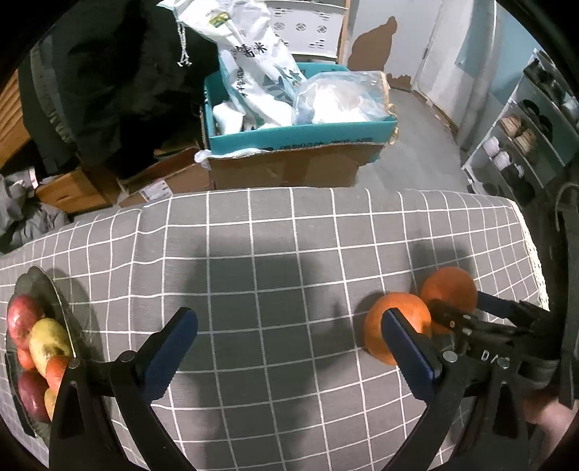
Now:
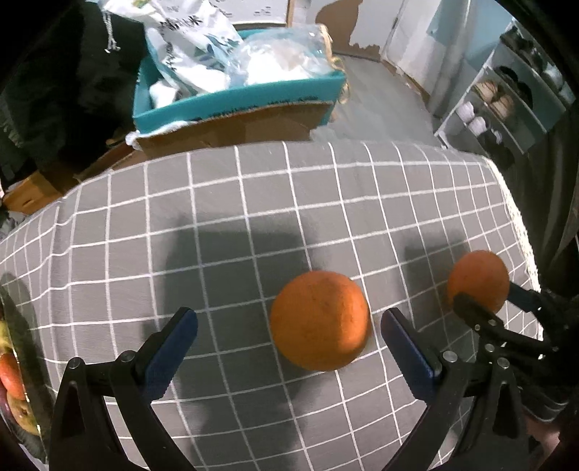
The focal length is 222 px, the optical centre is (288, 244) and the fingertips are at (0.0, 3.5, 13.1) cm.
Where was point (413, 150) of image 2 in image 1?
[455, 197]
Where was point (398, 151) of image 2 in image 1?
[445, 198]
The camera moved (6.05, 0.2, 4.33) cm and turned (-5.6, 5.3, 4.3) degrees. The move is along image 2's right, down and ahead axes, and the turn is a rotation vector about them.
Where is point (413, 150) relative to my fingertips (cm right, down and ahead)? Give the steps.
Match in image 1: (455, 197)
Lens distortion: too large to triangulate
Depth by eye ≈ 20.2 cm
Right of the camera ≈ 13.9 cm
Down from the camera ≈ -10.4 cm
From the fingertips = (right, down, depth) - fingertips = (13.9, -10.4, 20.2) - (0.0, 3.5, 13.1) = (13.9, -13.9, 7.1) cm
Between the fingers? no
